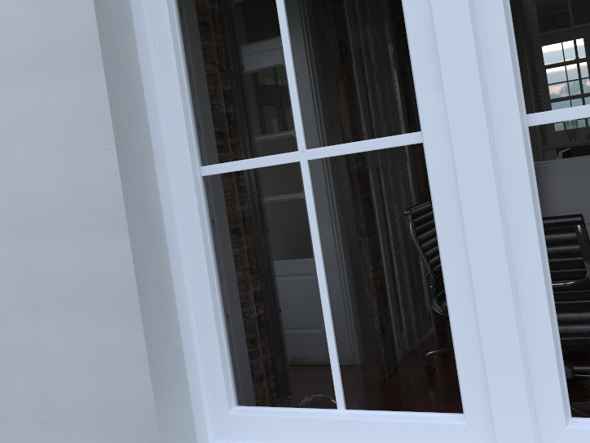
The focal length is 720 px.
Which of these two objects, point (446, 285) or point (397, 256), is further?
point (397, 256)

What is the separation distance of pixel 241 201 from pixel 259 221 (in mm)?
148

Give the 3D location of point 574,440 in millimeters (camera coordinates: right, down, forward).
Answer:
(507, 396, 1353)

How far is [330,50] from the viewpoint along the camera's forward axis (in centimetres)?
437

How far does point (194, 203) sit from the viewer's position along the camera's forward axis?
65.6 inches

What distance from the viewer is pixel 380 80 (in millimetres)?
5048

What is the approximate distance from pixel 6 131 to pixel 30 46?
0.27 meters

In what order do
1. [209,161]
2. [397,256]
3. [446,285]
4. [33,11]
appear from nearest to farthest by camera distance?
1. [446,285]
2. [33,11]
3. [209,161]
4. [397,256]

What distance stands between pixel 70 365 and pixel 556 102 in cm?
593

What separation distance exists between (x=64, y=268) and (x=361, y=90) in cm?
305

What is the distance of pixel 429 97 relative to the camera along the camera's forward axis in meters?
1.38

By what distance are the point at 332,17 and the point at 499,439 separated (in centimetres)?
337

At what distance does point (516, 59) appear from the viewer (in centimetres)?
131

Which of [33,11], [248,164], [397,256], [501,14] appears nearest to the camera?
[501,14]

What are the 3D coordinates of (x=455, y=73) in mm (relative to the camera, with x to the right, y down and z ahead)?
(299, -275, 1337)

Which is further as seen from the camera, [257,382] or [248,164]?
[257,382]

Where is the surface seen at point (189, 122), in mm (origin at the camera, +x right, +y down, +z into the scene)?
(-245, -228, 1656)

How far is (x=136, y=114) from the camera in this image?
5.37 feet

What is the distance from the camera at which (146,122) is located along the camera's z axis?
1.67 metres

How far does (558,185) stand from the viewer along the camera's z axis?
11.6 ft

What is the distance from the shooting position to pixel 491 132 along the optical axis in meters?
1.33

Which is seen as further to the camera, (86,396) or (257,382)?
(257,382)

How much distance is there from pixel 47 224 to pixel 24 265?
16cm
